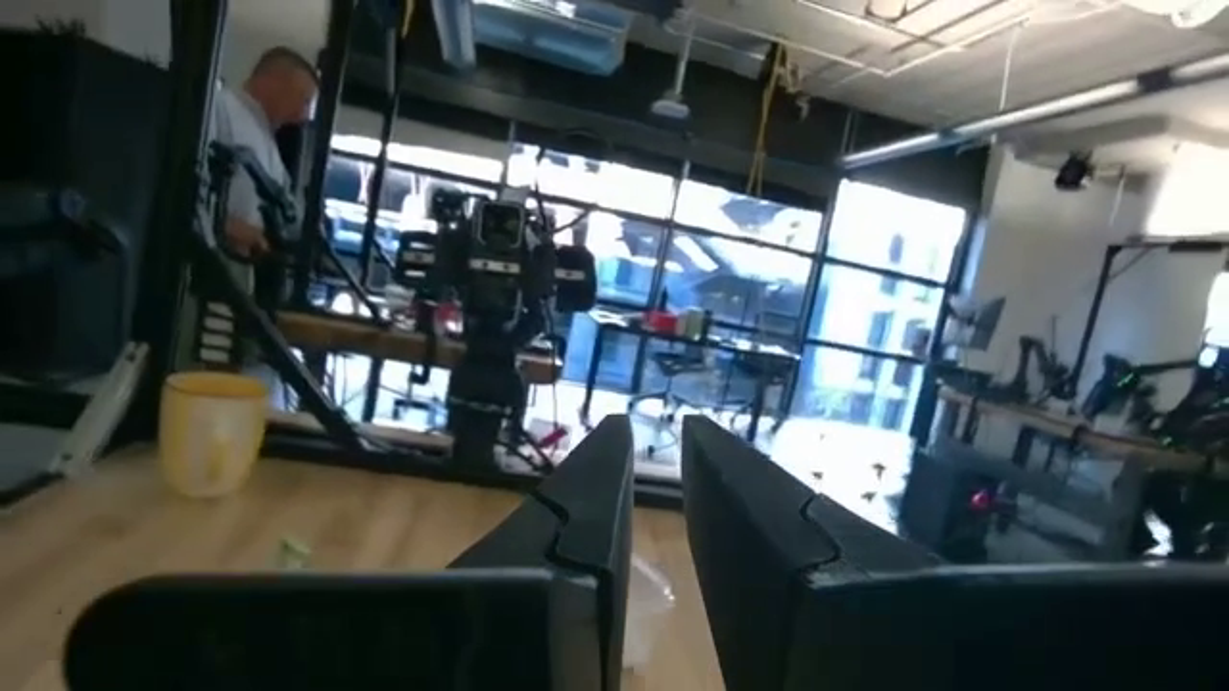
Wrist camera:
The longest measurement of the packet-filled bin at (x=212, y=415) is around 11.5cm.
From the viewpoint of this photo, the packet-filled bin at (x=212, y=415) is 54.9cm away.
